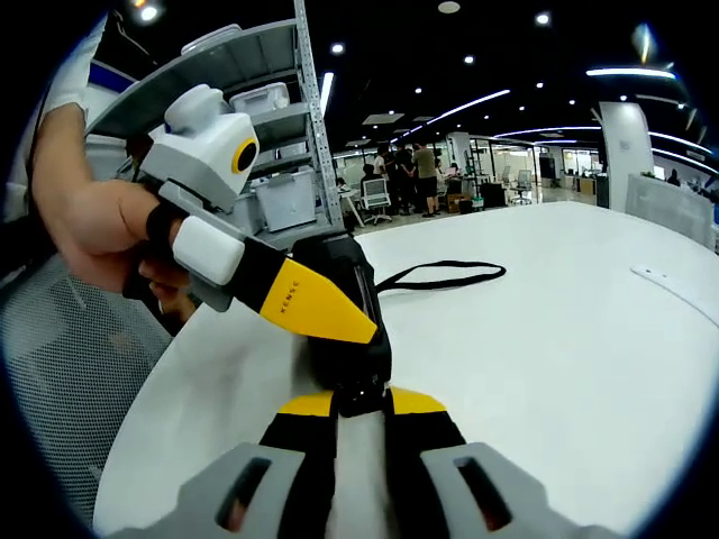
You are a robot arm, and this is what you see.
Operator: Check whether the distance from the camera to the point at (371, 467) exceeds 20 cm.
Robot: No.
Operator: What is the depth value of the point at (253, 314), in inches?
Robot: Around 9.9 in.
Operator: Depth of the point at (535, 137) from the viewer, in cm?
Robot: Around 419.3 cm.
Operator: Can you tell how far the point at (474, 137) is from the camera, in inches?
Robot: Around 187.7 in.
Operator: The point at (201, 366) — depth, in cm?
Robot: Around 16.9 cm.
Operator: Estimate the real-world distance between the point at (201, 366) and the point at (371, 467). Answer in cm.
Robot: Around 17.5 cm.
